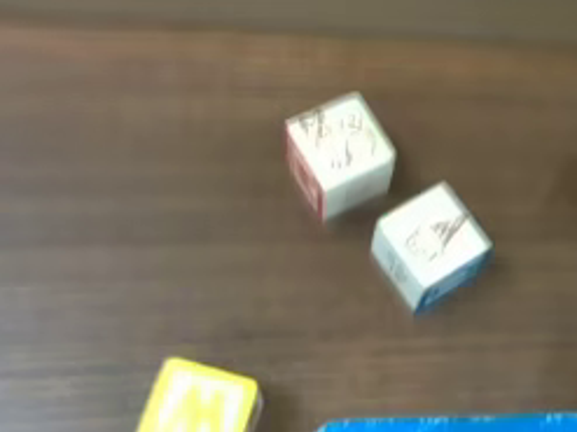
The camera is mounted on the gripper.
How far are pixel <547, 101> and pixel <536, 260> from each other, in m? roughly 0.078 m
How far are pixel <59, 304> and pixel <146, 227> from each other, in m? roughly 0.041 m
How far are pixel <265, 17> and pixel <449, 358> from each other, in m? roughly 0.166 m
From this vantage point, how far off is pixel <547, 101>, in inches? 12.9 in from the camera.
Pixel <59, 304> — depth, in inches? Roughly 11.6 in from the viewpoint.
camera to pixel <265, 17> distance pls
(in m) Around 0.340 m.
